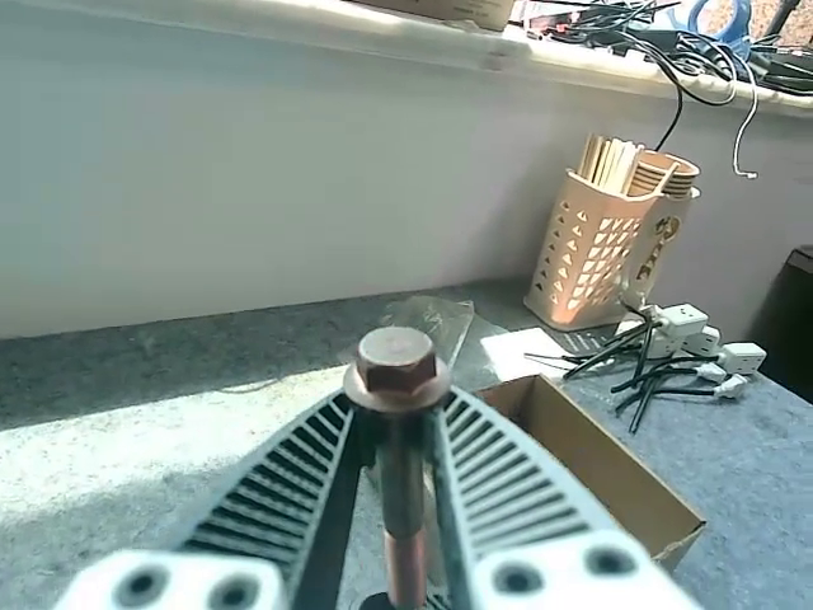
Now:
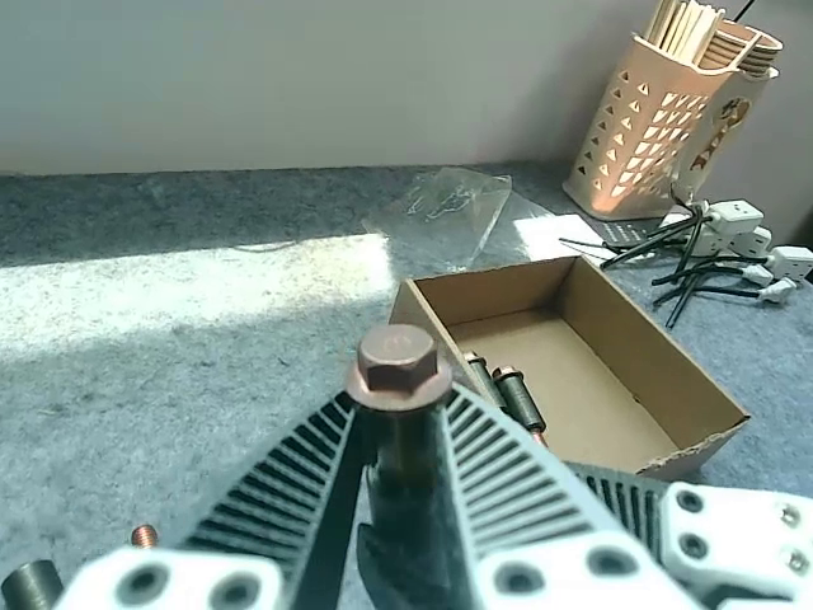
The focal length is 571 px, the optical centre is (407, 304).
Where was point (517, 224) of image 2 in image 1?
[484, 342]
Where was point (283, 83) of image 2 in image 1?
[262, 236]
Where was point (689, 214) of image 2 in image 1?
[641, 319]
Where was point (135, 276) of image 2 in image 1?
[127, 427]
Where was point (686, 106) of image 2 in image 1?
[622, 227]
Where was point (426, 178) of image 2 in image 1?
[396, 306]
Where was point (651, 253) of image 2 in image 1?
[610, 359]
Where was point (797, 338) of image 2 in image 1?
[755, 432]
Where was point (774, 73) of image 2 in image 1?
[695, 193]
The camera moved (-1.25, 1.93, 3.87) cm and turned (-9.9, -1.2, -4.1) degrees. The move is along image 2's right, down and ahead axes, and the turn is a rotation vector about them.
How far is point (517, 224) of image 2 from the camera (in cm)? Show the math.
In image 1: (484, 342)
Lens distortion: small
Without the rotation = (484, 342) rotated by (9.9, 1.2, 4.1) degrees = (497, 249)
Disparity in y = 249 - 224 = 25 px
Pixels from centre = 249 - 304 = -55 px
Depth = (focal length * move down - pixels from centre * move ahead) / disparity = (571 * 1.93 - (-55) * 3.87) / 25 = (1102.03 - (-212.85)) / 25 = 1314.88 / 25 = 52.6 cm
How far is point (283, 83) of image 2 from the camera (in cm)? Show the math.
In image 1: (262, 236)
Lens distortion: small
Without the rotation = (262, 236) rotated by (9.9, 1.2, 4.1) degrees = (278, 123)
Disparity in y = 123 - 83 = 40 px
Pixels from centre = 123 - 304 = -181 px
Depth = (focal length * move down - pixels from centre * move ahead) / disparity = (571 * 1.93 - (-181) * 3.87) / 40 = (1102.03 - (-700.47)) / 40 = 1802.5 / 40 = 45.1 cm
